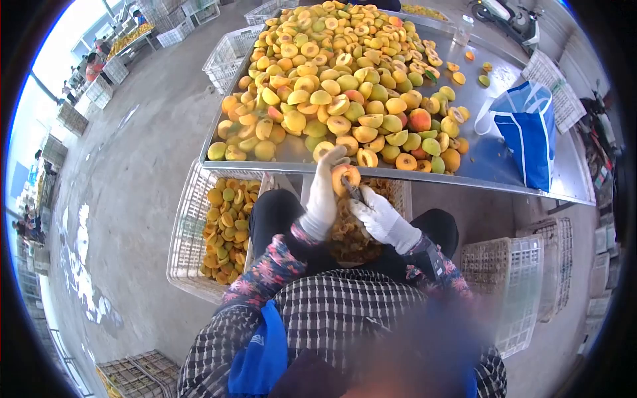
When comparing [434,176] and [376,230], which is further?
[434,176]

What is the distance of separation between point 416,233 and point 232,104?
62.3 cm

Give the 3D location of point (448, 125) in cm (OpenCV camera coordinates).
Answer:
(37.4, -20.0, 47.2)

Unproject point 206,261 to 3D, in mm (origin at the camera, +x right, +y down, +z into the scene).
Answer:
(-500, 298, 791)

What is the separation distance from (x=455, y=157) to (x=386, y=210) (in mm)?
354

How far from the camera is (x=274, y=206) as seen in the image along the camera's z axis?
0.482 m

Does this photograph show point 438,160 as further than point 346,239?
No

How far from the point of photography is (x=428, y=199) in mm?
849

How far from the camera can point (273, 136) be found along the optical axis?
546 mm

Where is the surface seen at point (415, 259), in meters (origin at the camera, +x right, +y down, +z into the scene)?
(0.159, 0.104, 0.293)

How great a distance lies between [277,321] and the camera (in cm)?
22.0

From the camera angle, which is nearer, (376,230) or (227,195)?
(376,230)

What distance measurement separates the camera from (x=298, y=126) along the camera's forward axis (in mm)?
510

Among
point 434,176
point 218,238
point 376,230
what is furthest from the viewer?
point 218,238

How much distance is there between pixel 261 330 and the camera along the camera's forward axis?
0.739ft

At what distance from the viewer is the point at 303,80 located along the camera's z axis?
502mm

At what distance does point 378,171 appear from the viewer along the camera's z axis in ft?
1.530

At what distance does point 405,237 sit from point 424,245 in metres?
0.044

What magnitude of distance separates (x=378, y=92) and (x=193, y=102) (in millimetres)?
1417

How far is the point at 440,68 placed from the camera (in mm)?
654

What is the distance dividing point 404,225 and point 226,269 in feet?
2.615

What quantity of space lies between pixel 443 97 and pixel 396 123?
0.915 feet

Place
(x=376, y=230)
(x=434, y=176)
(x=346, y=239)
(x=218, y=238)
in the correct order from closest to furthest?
(x=376, y=230)
(x=434, y=176)
(x=346, y=239)
(x=218, y=238)
